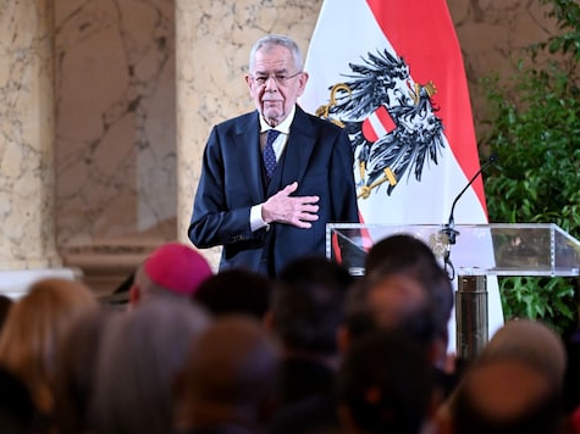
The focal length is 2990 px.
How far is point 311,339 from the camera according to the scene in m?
6.83

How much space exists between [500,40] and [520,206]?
231 cm

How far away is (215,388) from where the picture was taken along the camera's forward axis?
5.46m

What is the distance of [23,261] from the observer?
50.4 feet

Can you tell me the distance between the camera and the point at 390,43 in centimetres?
1501

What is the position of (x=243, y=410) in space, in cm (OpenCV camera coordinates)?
(-9, 36, 550)

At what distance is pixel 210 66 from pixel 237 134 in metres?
2.94

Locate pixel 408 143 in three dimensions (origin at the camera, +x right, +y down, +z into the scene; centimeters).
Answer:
(59, -37, 1486)

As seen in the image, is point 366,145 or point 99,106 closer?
point 366,145

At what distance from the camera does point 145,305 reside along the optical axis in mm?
6079

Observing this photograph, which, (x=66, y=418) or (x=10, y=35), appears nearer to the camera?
(x=66, y=418)

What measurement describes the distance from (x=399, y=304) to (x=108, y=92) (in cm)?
1351

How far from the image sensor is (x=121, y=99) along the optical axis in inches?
793

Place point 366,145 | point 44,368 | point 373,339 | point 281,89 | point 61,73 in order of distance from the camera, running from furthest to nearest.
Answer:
point 61,73, point 366,145, point 281,89, point 44,368, point 373,339

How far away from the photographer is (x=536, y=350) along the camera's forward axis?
7365 mm

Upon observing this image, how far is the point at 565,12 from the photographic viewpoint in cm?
1713

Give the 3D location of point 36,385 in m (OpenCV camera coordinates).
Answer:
(-0.59, 0.39, 6.94)

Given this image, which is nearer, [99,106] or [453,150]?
[453,150]

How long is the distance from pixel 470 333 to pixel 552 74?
675 centimetres

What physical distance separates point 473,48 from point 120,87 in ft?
8.44

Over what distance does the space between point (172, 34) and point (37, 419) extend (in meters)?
13.8

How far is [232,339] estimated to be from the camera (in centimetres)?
557

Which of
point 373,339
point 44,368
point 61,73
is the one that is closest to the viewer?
point 373,339
